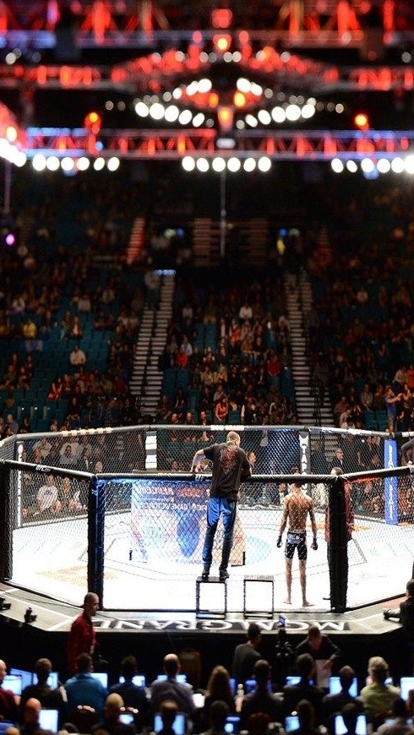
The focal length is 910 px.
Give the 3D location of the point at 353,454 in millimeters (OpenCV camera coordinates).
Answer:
(2245, 1339, 13946)

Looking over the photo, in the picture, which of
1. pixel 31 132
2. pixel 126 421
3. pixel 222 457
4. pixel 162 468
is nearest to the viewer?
pixel 222 457

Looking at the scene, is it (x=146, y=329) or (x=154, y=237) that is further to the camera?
(x=154, y=237)

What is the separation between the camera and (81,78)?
21160 mm

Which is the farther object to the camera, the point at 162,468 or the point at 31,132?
the point at 31,132

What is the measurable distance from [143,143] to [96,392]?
7.82 meters

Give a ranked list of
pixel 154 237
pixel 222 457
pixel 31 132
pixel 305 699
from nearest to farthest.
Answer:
pixel 305 699, pixel 222 457, pixel 31 132, pixel 154 237

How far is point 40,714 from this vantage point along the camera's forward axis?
258 inches

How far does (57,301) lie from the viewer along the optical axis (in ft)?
84.9

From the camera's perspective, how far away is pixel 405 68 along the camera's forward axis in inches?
797

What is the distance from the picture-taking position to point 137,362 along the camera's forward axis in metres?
23.7

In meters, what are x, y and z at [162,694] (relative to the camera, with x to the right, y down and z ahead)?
(-0.34, 2.50, 6.92)

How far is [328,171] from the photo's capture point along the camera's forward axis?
118 feet

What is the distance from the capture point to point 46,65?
69.2ft

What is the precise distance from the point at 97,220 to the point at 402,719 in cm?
2795

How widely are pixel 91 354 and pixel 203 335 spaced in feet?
9.91

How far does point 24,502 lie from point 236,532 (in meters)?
2.77

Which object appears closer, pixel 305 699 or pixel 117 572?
pixel 305 699

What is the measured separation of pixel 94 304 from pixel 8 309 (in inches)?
94.5

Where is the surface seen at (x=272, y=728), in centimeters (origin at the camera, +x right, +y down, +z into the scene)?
(44, 246, 615)

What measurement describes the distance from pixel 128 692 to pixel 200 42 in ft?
50.7

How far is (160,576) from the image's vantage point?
10800mm

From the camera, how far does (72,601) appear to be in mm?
9758
